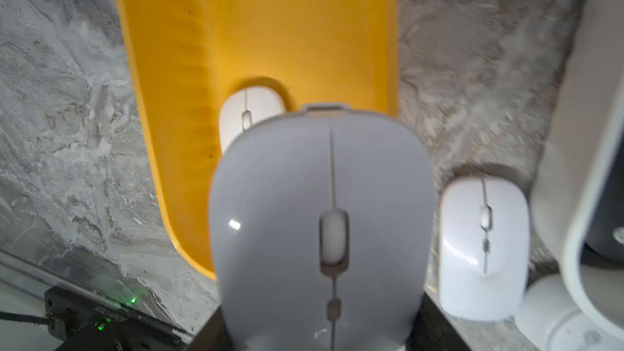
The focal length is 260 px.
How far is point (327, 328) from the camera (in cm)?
7.4
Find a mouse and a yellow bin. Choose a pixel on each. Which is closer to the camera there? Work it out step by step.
Mouse: pixel (483, 206), depth ≈ 17.6 cm
Yellow bin: pixel (246, 5), depth ≈ 20.7 cm
Compare the depths: 17.6 < 20.7
Closer: mouse
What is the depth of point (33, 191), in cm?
29.5
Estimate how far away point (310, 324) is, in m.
0.073
